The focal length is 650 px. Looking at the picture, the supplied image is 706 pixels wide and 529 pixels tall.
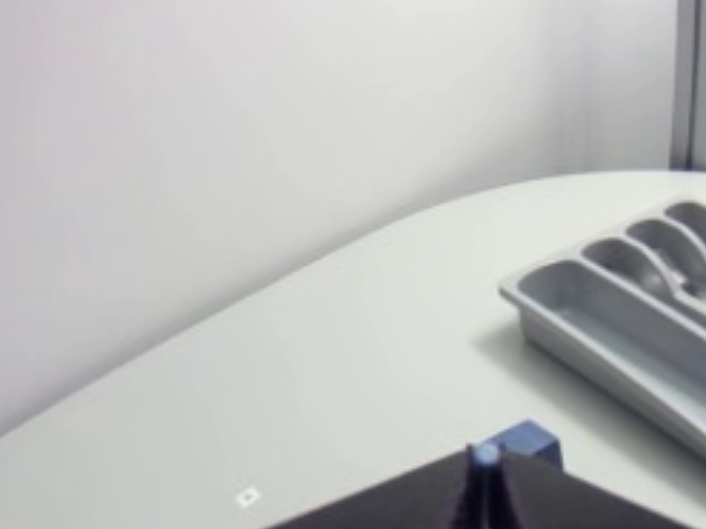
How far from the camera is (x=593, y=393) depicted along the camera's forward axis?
1.684 feet

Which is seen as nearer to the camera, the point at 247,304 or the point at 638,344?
the point at 638,344

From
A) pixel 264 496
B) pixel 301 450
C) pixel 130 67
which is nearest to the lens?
pixel 264 496

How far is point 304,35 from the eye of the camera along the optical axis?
2.309ft

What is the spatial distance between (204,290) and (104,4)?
33.6 centimetres

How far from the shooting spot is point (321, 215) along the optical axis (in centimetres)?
80.6

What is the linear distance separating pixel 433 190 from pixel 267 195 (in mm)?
264

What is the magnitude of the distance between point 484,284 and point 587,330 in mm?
138

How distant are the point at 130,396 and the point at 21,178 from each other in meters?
0.240

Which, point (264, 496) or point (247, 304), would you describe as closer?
point (264, 496)

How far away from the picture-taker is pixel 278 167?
746 millimetres

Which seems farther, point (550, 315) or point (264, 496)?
point (550, 315)

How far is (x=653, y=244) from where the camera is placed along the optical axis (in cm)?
64.0

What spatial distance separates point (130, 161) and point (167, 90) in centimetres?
8.1

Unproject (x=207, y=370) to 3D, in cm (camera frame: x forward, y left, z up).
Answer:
(64.3, 15.0, -10.4)

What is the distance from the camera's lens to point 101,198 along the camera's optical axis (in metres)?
0.630

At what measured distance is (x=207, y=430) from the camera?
1.853 feet

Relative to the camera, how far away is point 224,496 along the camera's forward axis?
49.3 centimetres

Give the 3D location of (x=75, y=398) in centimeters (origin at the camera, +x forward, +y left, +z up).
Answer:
(63.8, 30.0, -13.6)

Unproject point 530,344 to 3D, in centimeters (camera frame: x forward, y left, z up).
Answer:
(58.5, -16.4, -7.5)

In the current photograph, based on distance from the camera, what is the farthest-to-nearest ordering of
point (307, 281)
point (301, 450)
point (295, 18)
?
point (307, 281) → point (295, 18) → point (301, 450)

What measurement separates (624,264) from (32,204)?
0.595 meters

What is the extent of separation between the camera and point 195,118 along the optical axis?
26.15 inches
